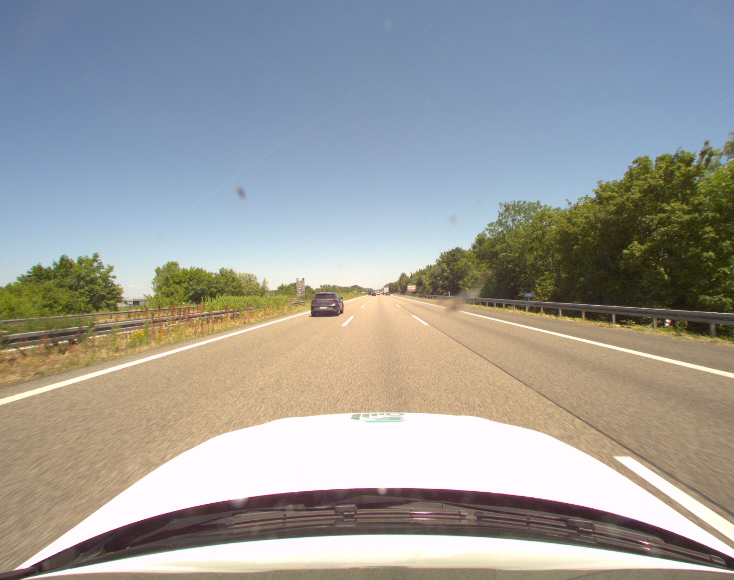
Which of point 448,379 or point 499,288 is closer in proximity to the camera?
point 448,379

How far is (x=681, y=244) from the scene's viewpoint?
14.0m

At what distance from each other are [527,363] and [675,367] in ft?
8.39

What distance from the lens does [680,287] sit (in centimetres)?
1460

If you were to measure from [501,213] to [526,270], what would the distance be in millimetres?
6193

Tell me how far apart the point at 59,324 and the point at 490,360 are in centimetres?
1056

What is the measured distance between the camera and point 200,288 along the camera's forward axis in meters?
58.4

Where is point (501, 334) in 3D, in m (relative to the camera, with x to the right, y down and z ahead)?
(4.58, 1.48, 11.05)

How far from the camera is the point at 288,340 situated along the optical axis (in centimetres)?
1057

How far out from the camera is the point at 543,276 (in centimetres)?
2737

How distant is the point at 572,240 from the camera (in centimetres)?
2127

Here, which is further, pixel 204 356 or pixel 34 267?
pixel 34 267

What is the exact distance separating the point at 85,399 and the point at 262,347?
4.61 m

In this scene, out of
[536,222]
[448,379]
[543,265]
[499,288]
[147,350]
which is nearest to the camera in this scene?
[448,379]

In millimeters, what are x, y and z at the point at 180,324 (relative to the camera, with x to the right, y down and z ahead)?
(-7790, 1433, 13931)

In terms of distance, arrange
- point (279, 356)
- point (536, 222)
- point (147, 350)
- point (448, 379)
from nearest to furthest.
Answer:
1. point (448, 379)
2. point (279, 356)
3. point (147, 350)
4. point (536, 222)

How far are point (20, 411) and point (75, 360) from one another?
3.75m

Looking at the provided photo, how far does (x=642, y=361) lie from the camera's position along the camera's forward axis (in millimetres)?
6524

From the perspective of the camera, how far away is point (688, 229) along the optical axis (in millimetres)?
15088

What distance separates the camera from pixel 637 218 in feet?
50.9

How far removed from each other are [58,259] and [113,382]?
1665 inches

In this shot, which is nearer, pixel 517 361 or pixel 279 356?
pixel 517 361

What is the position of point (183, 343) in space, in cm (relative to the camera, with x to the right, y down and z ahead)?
(-578, 167, 1053)
